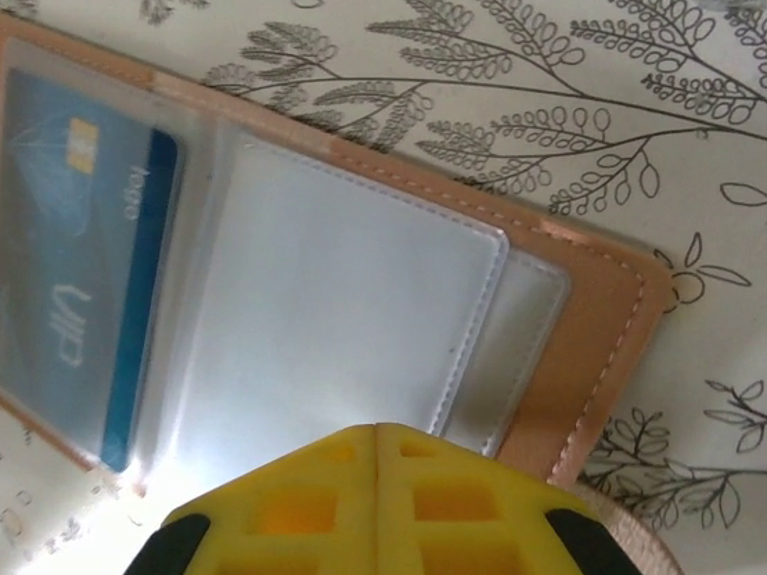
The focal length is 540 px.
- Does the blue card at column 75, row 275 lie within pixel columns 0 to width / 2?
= yes
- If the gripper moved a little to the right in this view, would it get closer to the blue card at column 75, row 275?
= no
